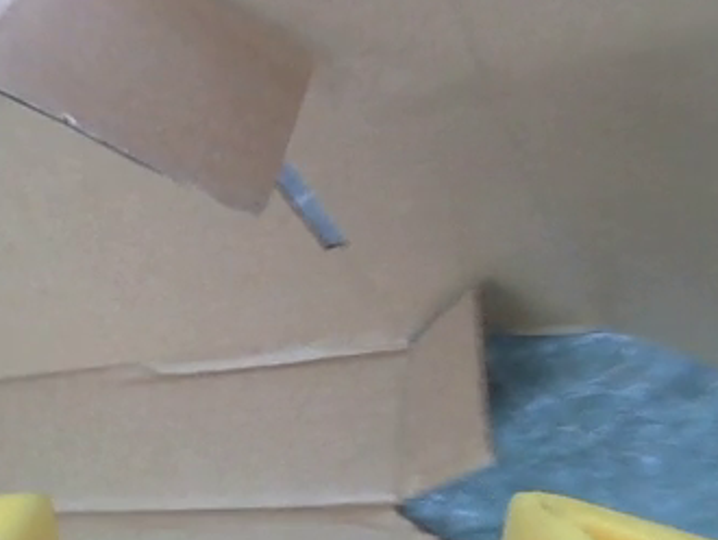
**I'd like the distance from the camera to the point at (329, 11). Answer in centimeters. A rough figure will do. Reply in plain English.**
Close to 16 cm.

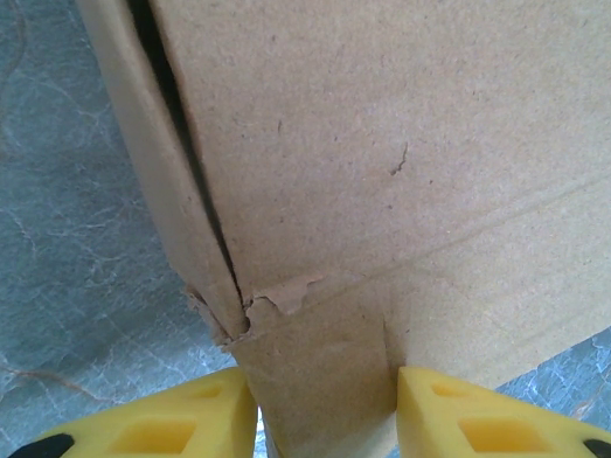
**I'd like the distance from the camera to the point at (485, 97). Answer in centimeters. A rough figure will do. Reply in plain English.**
Close to 8 cm.

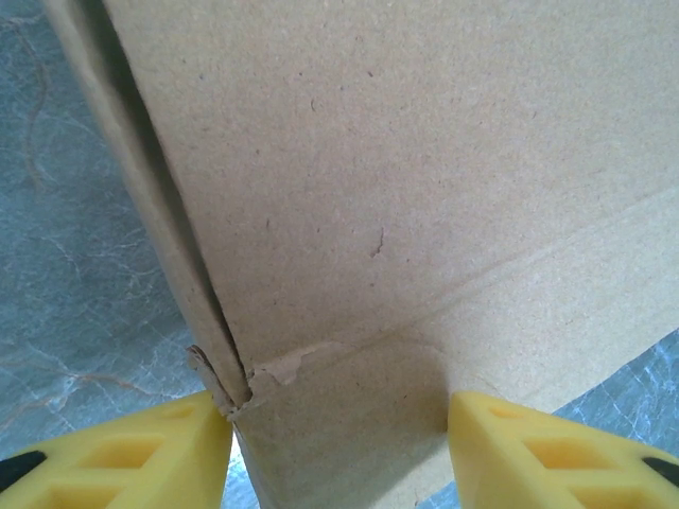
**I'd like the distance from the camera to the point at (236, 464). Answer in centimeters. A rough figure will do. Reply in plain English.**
Close to 13 cm.

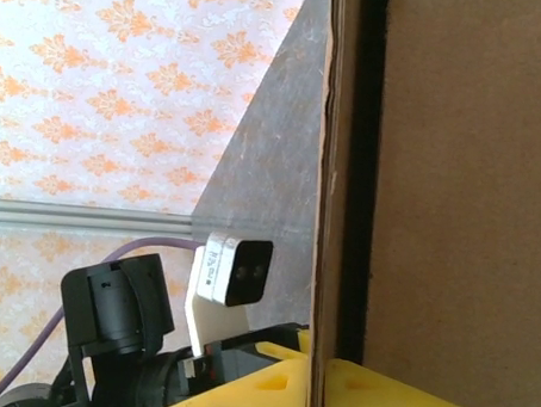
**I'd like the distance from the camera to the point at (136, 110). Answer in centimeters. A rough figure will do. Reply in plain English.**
Close to 64 cm.

